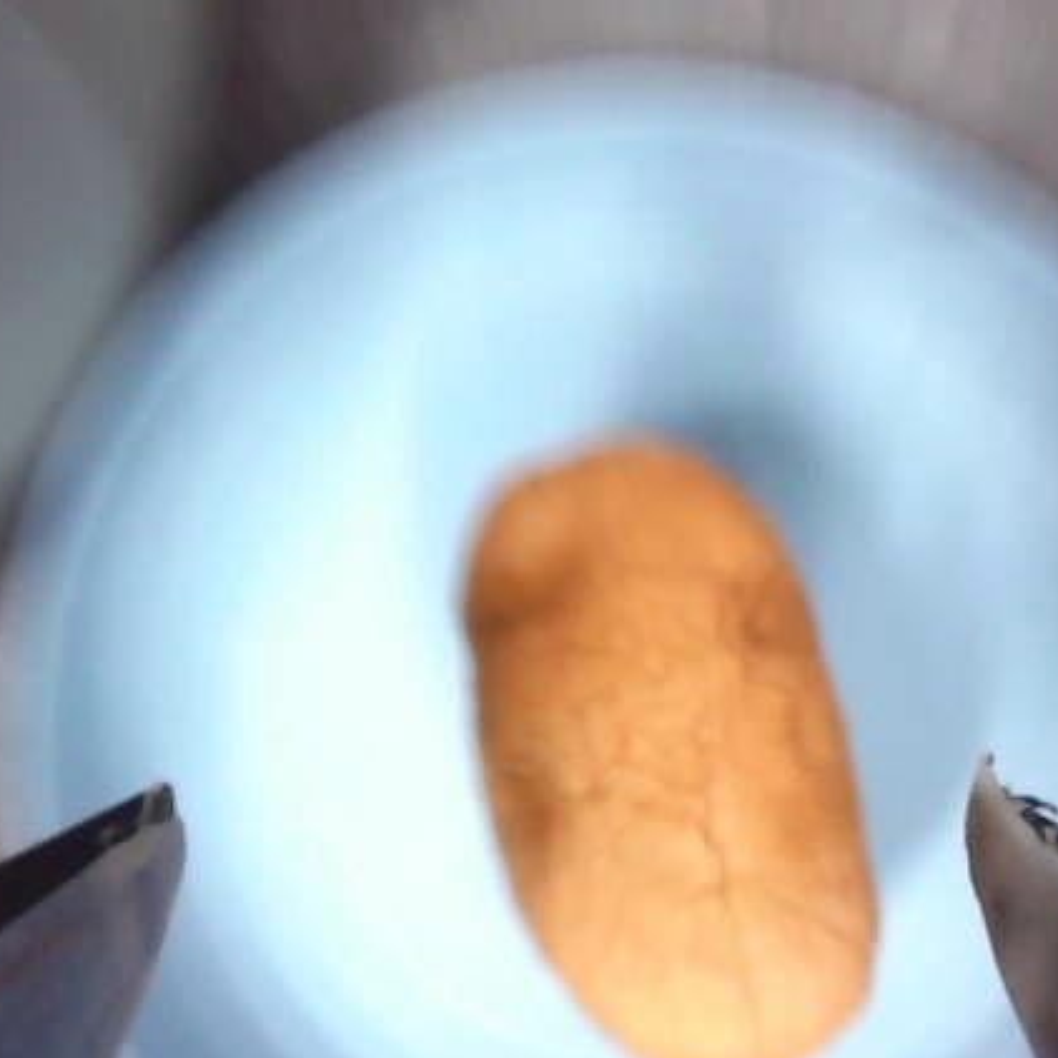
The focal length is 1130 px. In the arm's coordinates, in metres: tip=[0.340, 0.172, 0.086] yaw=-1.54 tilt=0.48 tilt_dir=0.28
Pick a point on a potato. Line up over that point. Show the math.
Potato: pixel (668, 743)
Where the gripper would land: (599, 802)
Offset right in the image ≈ 0.009 m
Offset up in the image ≈ 0.009 m
Image right, in the arm's axes = (cos(yaw), sin(yaw)) = (cos(-1.54), sin(-1.54)) = (0.031, -1.000)
Image up, in the arm's axes = (-sin(yaw), cos(yaw)) = (1.000, 0.031)
Move = offset right × image right + offset up × image up = 0.009 × (0.031, -1.000) + 0.009 × (1.000, 0.031) = (0.009, -0.009) m
Target = tip + move = (0.340, 0.172) + (0.009, -0.009) = (0.349, 0.163) m
Length of the move = √(0.009² + (-0.009)²) = 0.013 m
Lined up before the move (within 0.02 m)? 0.013 < 0.02, so yes
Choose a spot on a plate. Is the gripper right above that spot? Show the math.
Plate: pixel (267, 575)
Where the gripper would land: (599, 802)
Offset right in the image ≈ -0.068 m
Offset up in the image ≈ 0.036 m
Image right, in the arm's axes = (cos(yaw), sin(yaw)) = (cos(-1.54), sin(-1.54)) = (0.031, -1.000)
Image up, in the arm's axes = (-sin(yaw), cos(yaw)) = (1.000, 0.031)
Move = offset right × image right + offset up × image up = -0.068 × (0.031, -1.000) + 0.036 × (1.000, 0.031) = (0.034, 0.069) m
Target = tip + move = (0.340, 0.172) + (0.034, 0.069) = (0.374, 0.241) m
Length of the move = √(0.034² + 0.069²) = 0.077 m
Lined up (within 0.02 m)? 0.077 ≥ 0.02, so no
